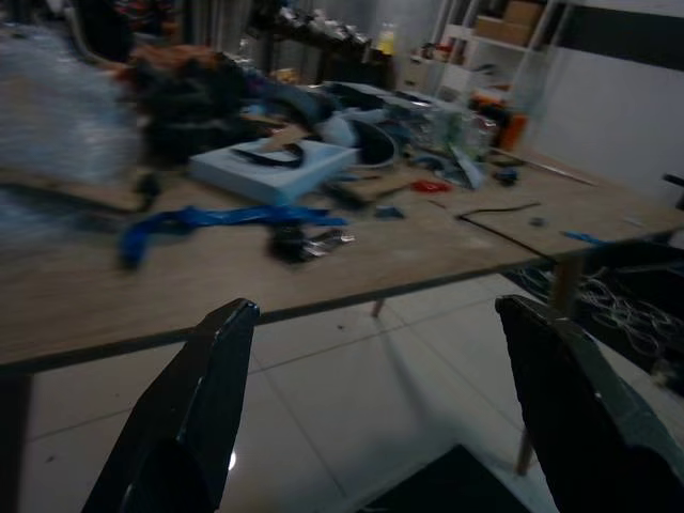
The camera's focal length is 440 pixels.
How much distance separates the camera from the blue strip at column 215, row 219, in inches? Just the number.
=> 14.2
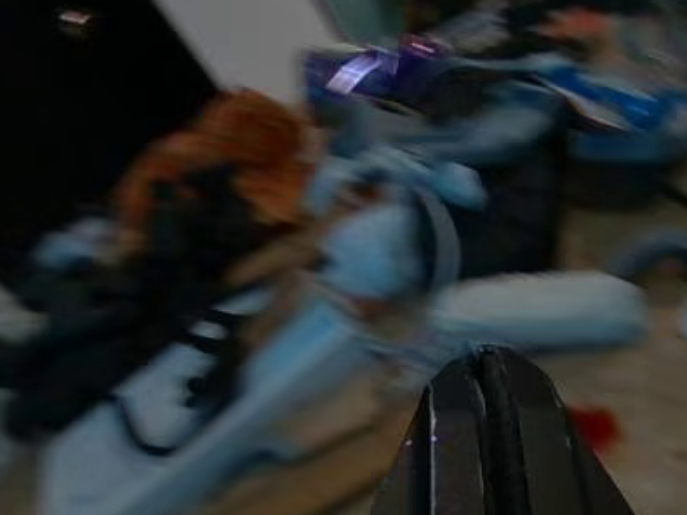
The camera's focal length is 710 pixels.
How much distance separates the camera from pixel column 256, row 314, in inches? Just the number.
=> 14.9
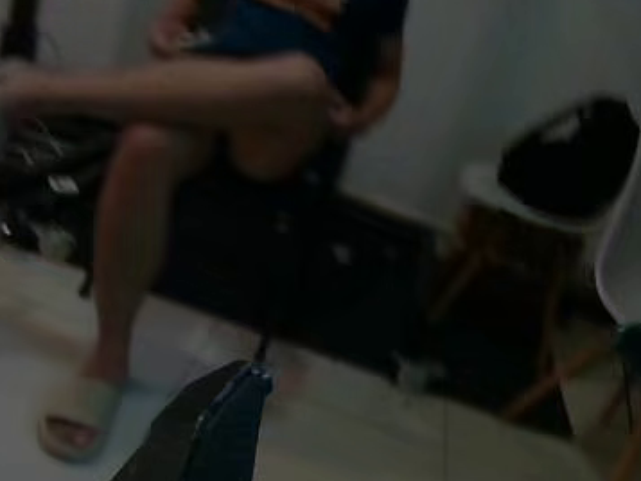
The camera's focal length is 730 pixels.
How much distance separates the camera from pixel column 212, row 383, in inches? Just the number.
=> 3.9
